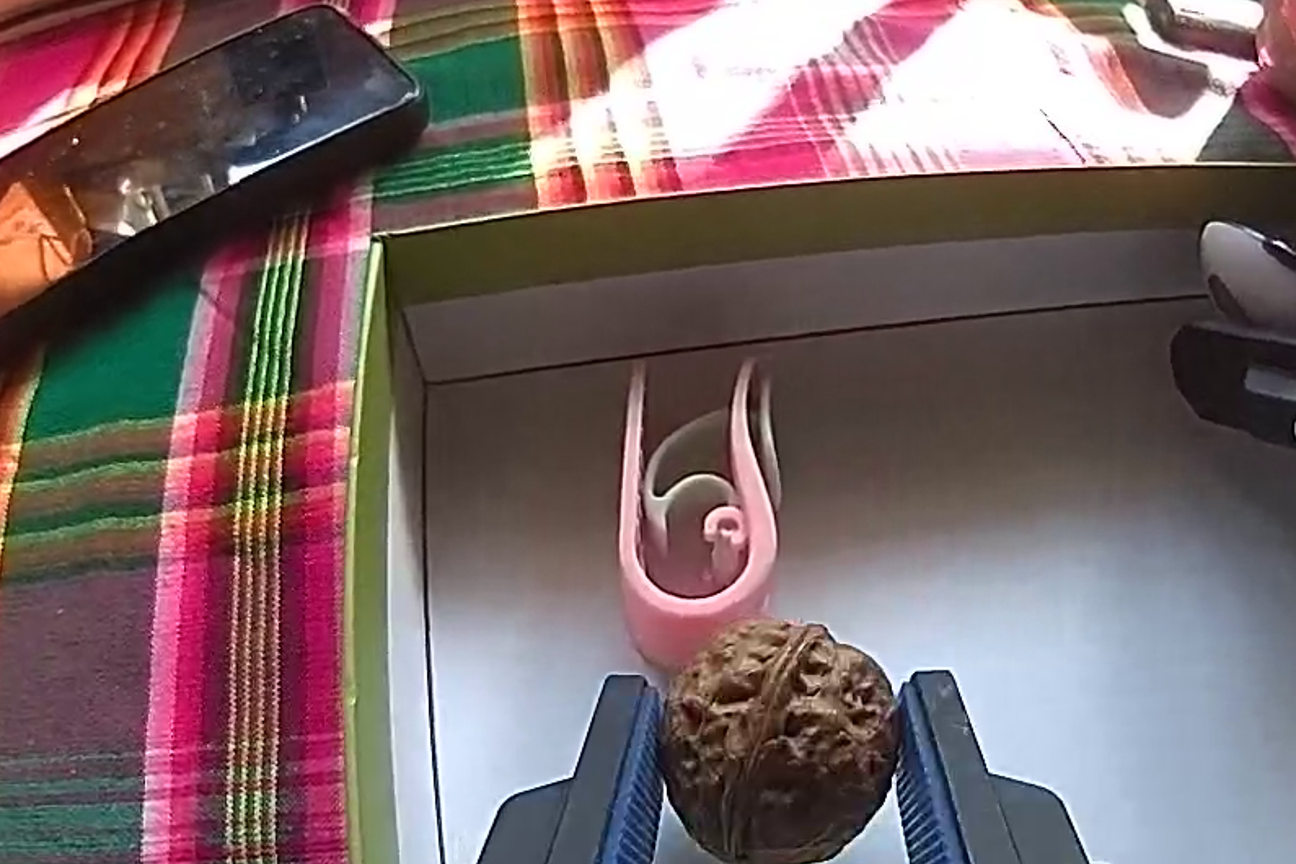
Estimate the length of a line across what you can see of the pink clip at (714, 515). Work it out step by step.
Real size ≈ 2.1 cm
Edge pixels: (619, 511), (774, 518)
Size in pixels = sqrt((774 - 619)^2 + (518 - 511)^2) = 155 px
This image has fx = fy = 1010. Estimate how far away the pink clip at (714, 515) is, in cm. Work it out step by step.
Distance = focal length * real size / size in pixels = 1010 * 2.1 / 155 = 13.7 cm
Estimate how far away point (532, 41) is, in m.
0.240
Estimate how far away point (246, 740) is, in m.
0.130
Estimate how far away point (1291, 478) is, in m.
0.169
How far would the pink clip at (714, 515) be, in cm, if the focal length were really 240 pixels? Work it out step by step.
Distance = focal length * real size / size in pixels = 240 * 2.1 / 155 = 3.3 cm
